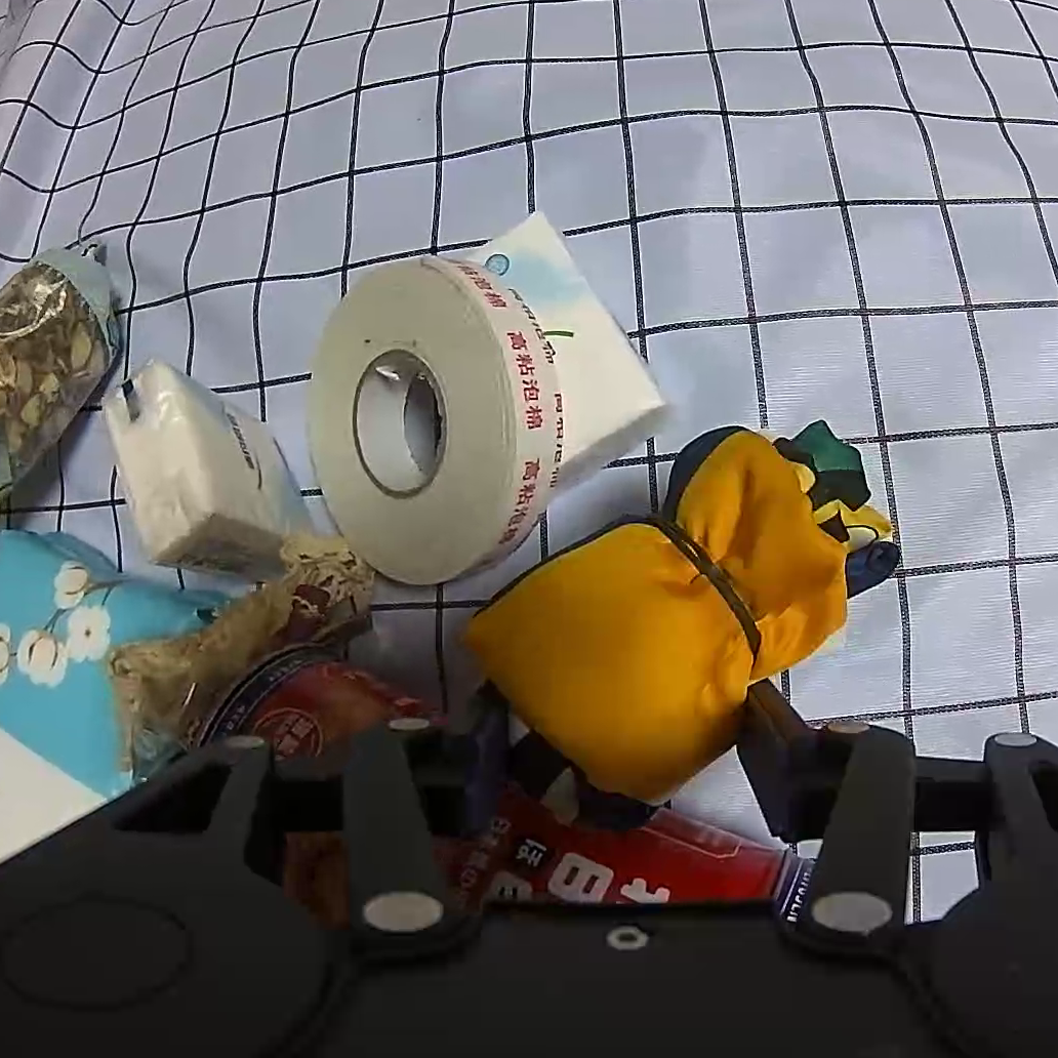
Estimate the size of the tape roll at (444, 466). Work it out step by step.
Real span: about 8.7 cm
Edges: (403, 261), (465, 573)
Span in pixels = sqrt((465 - 403)^2 + (573 - 261)^2) = 318 px
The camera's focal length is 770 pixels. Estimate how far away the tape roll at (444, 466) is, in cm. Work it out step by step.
Depth = focal length * real span / span in pixels = 770 * 8.7 / 318 = 21.1 cm
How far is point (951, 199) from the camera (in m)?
0.23
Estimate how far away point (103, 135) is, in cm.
27.2
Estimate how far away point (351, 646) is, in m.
0.21
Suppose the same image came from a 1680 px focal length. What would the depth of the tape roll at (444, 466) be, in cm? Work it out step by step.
Depth = focal length * real span / span in pixels = 1680 * 8.7 / 318 = 46.0 cm
